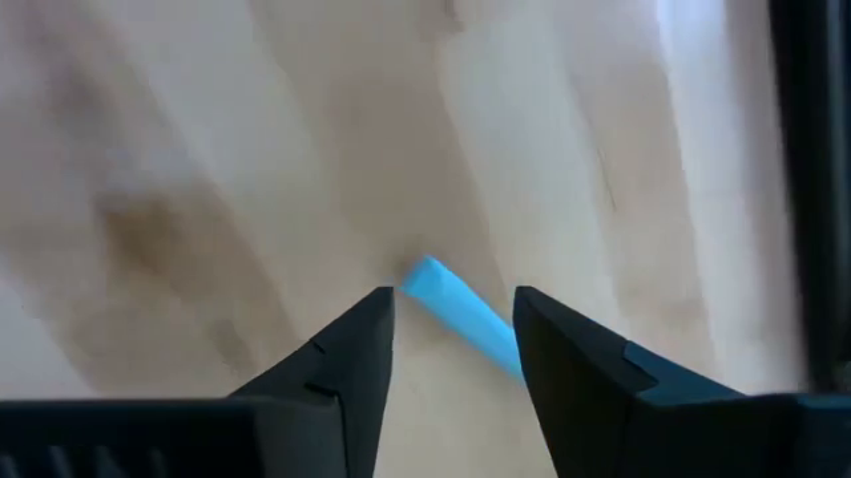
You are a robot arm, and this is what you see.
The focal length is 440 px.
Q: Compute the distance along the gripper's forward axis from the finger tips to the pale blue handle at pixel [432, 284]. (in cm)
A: 4.0 centimeters
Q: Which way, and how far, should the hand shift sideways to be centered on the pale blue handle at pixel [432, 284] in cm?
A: left 0.8 centimeters
